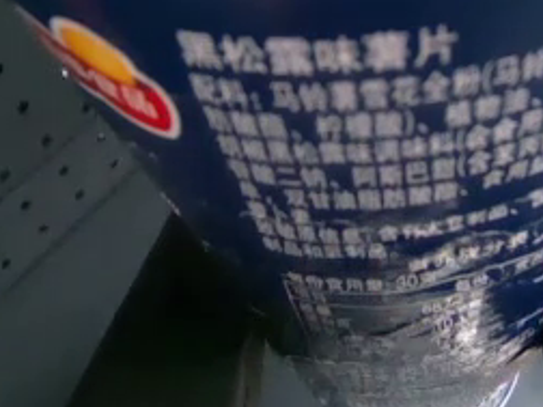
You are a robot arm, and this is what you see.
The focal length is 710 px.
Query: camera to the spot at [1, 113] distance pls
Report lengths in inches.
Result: Around 12.6 in.
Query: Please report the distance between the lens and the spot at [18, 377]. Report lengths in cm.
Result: Around 33.6 cm.
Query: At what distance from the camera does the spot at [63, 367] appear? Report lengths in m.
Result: Around 0.341 m.
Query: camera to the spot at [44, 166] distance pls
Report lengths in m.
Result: Around 0.344 m.
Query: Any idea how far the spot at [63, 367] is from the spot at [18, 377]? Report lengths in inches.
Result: Around 0.8 in.
